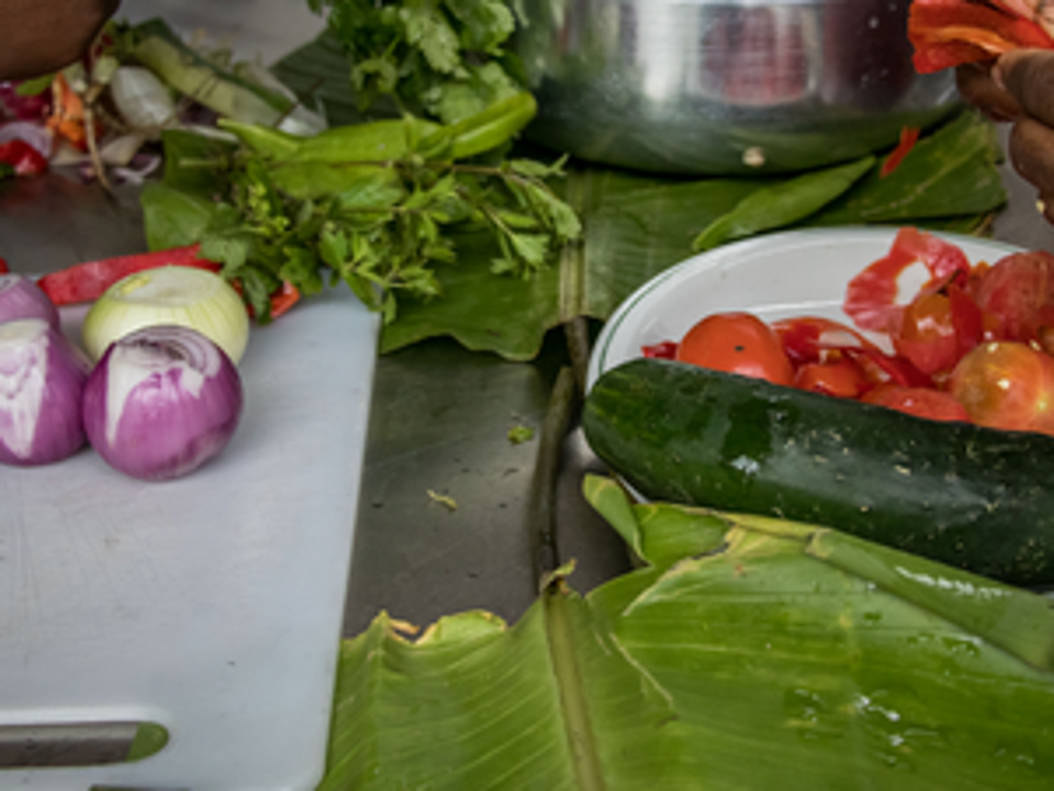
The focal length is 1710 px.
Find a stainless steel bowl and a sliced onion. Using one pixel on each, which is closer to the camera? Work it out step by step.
Stainless steel bowl: pixel (726, 8), depth ≈ 82.7 cm
Sliced onion: pixel (169, 309), depth ≈ 73.6 cm
Comparison: 73.6 < 82.7
Closer: sliced onion
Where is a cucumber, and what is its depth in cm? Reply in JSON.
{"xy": [866, 470], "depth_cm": 62.4}
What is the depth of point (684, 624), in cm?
59.6
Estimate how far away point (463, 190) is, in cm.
83.1
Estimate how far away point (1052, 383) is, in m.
0.692
